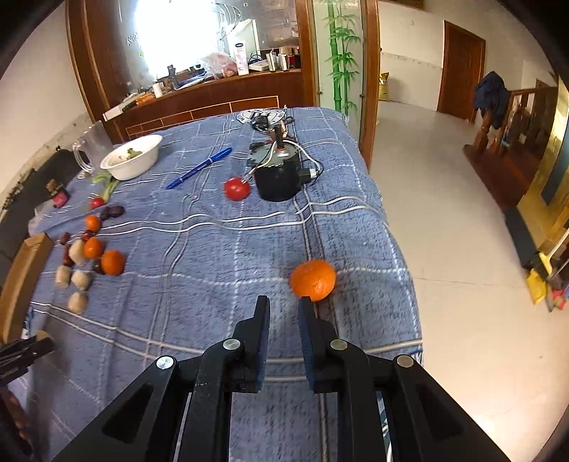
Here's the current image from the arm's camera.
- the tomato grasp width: 3.5 centimeters
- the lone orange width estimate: 3.7 centimeters
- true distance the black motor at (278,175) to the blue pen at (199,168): 18.2 centimeters
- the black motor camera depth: 23.4 centimeters
